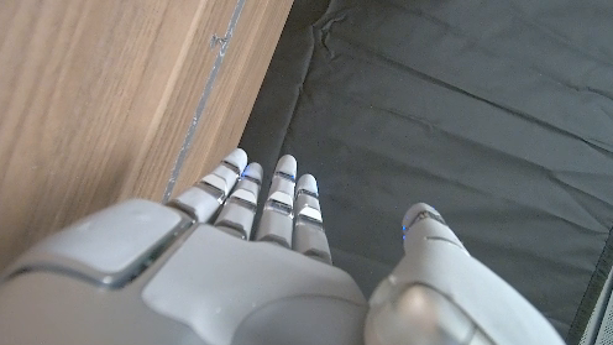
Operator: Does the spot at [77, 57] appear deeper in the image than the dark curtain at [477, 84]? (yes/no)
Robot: No
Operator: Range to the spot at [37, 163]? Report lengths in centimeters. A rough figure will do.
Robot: 13 cm
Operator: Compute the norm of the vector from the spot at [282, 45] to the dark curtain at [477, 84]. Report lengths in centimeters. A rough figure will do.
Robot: 41 cm
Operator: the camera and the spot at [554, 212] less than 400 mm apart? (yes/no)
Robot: No
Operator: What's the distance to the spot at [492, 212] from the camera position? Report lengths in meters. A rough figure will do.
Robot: 0.60 m
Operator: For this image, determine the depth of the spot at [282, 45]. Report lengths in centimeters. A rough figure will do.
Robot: 56 cm
